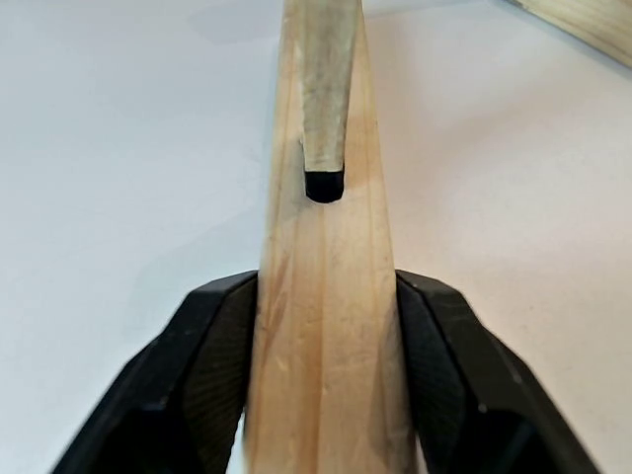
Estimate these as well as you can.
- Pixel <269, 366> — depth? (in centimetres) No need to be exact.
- Close to 8 centimetres.
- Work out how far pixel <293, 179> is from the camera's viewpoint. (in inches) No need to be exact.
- About 4 inches from the camera.
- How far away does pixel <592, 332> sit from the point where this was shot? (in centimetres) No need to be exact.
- About 9 centimetres.
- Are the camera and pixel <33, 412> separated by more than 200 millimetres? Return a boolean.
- false
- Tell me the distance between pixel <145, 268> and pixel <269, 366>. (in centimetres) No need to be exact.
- Roughly 7 centimetres.
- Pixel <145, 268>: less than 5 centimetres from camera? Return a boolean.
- false
